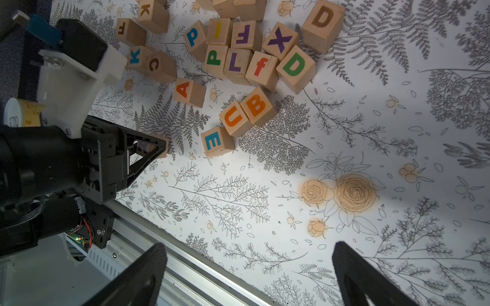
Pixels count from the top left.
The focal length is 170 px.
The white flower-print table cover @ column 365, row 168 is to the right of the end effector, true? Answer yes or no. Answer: yes
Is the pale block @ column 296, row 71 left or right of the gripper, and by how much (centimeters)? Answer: 5 cm right
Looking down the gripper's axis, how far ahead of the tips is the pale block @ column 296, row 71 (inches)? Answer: 5 in
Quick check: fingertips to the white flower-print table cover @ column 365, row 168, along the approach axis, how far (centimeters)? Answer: 10 cm
